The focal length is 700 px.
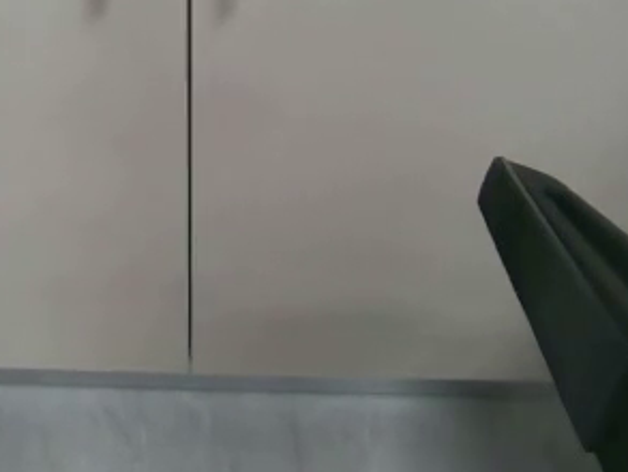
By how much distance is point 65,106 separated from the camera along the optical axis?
17.59 inches

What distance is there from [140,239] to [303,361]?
0.23 m

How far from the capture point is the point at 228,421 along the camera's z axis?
78.9 cm

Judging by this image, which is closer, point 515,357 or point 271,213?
point 271,213

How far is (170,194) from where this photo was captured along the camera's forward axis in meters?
0.51

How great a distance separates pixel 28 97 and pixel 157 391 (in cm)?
44.7

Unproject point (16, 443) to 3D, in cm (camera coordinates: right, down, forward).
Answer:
(-32.4, 22.8, 72.7)

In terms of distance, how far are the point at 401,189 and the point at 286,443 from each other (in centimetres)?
36.8

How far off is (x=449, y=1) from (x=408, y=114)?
0.273ft

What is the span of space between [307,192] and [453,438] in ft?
1.37

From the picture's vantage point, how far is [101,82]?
0.44m

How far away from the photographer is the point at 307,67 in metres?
0.46

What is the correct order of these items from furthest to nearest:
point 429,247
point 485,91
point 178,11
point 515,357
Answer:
point 515,357
point 429,247
point 485,91
point 178,11

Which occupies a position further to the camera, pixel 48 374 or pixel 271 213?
pixel 48 374

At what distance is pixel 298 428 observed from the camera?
31.47 inches

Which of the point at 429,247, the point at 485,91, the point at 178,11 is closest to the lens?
the point at 178,11

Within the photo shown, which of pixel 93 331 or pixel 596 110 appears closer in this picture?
pixel 596 110

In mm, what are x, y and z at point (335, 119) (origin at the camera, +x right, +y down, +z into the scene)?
(13, -80, 489)

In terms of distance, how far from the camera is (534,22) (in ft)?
1.51

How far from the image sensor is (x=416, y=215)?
1.865ft

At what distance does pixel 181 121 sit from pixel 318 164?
0.11 m

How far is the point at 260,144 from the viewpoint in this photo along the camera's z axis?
495mm

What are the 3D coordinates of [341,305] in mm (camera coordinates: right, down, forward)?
(22, 61, 637)
